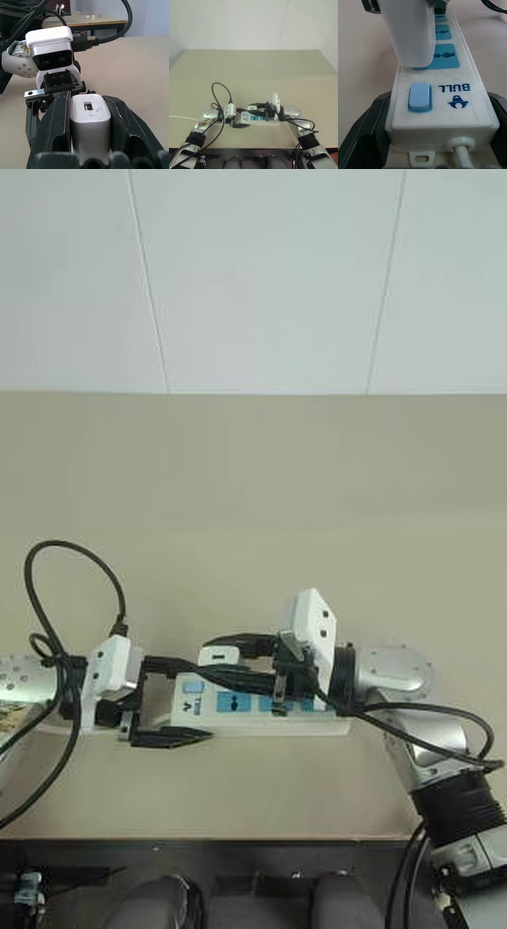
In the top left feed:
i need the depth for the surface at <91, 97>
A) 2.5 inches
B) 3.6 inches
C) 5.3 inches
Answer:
B)
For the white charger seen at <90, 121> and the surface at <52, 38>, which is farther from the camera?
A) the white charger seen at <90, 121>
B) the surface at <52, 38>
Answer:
B)
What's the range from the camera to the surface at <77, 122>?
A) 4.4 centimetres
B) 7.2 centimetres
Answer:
B)
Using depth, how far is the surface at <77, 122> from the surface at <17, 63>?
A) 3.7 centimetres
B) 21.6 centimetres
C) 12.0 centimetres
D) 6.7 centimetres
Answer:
B)
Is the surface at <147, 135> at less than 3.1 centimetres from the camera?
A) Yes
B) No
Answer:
B)
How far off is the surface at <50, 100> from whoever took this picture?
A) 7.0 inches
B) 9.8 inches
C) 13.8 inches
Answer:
A)
